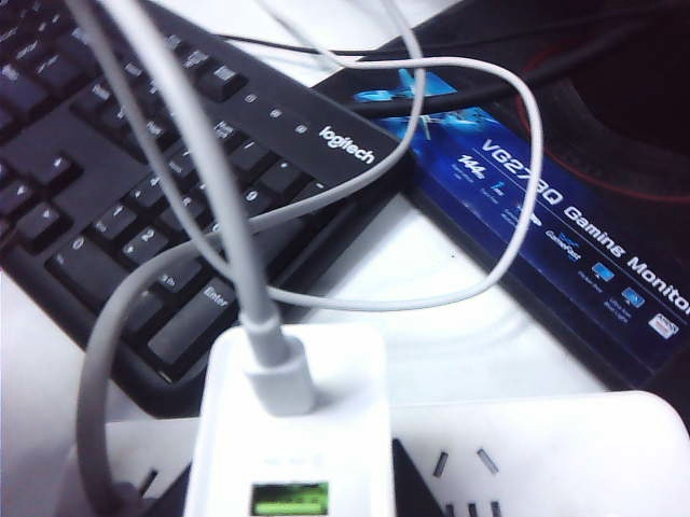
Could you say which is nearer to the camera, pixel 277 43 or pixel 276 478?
pixel 276 478

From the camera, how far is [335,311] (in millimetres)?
202

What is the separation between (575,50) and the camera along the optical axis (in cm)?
19.5

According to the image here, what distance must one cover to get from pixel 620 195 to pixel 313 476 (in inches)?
7.92

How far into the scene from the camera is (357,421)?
0.082m

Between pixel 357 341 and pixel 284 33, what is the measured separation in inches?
10.43

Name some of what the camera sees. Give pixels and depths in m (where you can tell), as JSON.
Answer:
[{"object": "thin white cable", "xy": [523, 231]}, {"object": "monitor box", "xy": [560, 232], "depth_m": 0.210}, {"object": "charger", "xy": [285, 431], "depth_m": 0.082}]

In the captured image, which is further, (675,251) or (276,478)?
(675,251)

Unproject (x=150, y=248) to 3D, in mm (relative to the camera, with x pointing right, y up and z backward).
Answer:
(-76, 3, -187)

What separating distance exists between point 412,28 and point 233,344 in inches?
10.84

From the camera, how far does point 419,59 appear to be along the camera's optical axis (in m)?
0.231

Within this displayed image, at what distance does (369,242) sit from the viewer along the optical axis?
0.728 feet

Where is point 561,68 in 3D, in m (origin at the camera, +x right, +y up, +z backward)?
(0.084, 0.075, -0.197)

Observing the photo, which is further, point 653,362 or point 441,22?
point 441,22

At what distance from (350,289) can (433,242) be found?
0.045 meters

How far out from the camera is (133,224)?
7.59 inches

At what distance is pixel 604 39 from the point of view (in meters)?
0.189

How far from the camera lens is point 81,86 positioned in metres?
0.227
